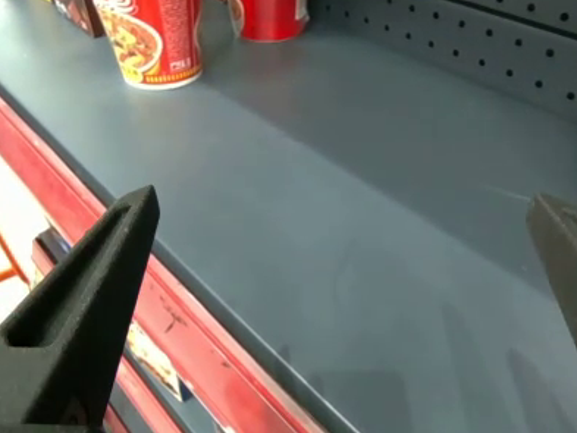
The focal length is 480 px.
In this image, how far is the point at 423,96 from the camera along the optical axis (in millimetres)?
388

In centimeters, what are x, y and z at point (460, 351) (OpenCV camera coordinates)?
(8.1, 6.4, 22.2)

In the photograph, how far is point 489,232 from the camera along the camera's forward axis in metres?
0.28

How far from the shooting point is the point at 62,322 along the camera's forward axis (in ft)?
0.28

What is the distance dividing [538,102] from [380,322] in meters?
0.25

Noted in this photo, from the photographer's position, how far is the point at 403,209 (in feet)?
0.95

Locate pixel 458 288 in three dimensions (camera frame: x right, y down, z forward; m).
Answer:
(0.090, 0.038, 0.248)

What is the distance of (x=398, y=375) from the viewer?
21.5 cm

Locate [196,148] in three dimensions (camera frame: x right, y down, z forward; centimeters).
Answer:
(-6.4, -4.7, 34.0)

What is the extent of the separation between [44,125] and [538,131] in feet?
1.20

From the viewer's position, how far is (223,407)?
240 millimetres

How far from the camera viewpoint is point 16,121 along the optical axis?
1.175 ft

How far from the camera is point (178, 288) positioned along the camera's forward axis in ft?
0.84

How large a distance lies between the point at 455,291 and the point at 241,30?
34.1cm

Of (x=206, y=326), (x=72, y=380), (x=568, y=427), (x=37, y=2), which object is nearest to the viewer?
(x=72, y=380)

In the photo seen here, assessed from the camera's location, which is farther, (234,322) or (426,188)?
(426,188)

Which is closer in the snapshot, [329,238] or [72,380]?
[72,380]

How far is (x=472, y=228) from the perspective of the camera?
0.28m

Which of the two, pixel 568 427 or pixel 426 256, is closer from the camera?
pixel 568 427

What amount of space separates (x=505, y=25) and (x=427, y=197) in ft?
0.57

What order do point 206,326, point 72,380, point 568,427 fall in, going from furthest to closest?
point 206,326 > point 568,427 > point 72,380

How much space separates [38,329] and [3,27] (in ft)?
1.74

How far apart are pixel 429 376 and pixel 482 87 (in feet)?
0.91
